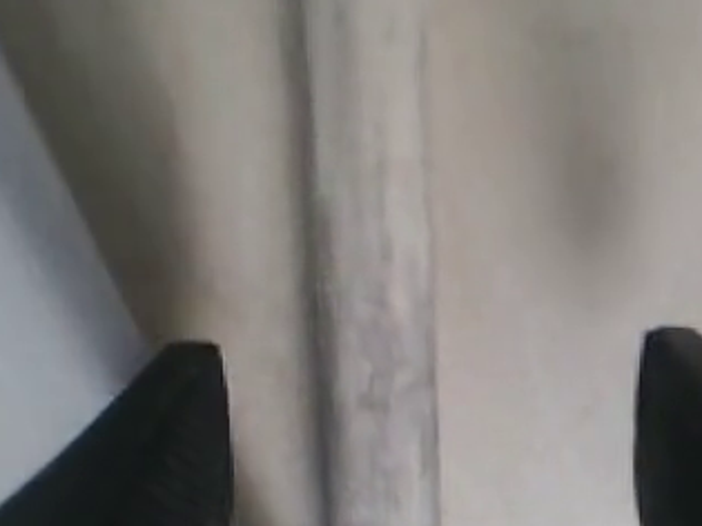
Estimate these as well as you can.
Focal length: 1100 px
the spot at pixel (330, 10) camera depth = 117 mm
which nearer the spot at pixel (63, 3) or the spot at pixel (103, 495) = the spot at pixel (103, 495)
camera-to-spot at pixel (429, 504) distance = 136 mm
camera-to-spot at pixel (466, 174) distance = 128 mm
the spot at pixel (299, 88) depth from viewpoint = 123 mm
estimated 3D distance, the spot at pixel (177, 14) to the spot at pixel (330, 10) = 17 mm
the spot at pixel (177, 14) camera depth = 119 mm
